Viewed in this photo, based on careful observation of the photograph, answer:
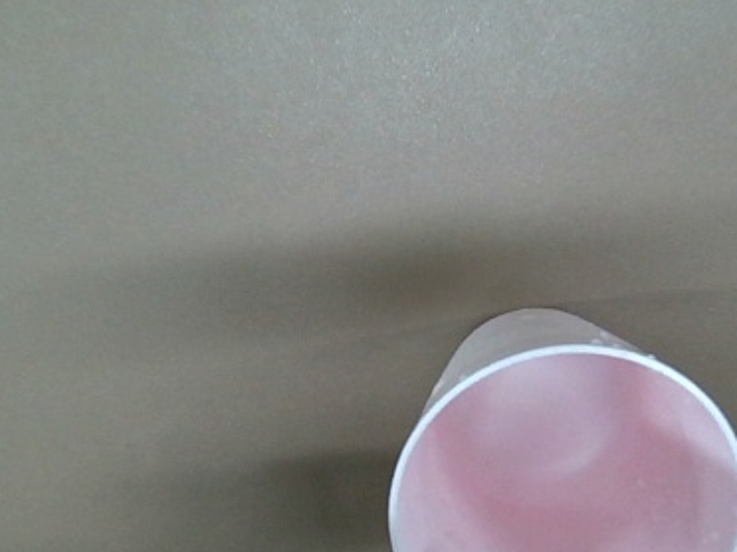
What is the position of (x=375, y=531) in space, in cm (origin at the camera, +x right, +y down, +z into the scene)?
(0.3, 8.4, 25.0)

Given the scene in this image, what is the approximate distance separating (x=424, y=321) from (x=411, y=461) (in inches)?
2.96

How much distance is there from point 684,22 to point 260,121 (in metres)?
0.13

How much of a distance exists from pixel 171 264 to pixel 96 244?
0.02m

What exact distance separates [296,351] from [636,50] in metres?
0.14

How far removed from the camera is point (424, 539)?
0.575 feet

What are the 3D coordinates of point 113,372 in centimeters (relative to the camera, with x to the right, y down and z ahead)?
(-7.9, 3.1, 25.0)

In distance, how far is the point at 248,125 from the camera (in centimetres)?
23.2

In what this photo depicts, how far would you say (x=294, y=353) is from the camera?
0.24 meters

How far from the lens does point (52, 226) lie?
0.24m

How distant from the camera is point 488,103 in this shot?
0.22 m

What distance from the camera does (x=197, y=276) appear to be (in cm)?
24.2

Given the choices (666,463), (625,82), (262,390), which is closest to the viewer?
(666,463)

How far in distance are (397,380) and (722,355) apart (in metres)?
0.10

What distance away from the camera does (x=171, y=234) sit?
0.24 meters

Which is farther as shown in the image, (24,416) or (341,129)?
(24,416)

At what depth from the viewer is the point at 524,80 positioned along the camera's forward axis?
22.2cm

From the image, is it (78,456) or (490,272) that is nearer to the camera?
(490,272)

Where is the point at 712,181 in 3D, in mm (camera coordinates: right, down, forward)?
(103, -29, 221)

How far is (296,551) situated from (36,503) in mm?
86

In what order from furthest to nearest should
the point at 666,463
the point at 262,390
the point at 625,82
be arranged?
the point at 262,390, the point at 625,82, the point at 666,463

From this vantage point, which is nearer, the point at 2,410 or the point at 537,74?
the point at 537,74

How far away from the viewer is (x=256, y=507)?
25.3 centimetres
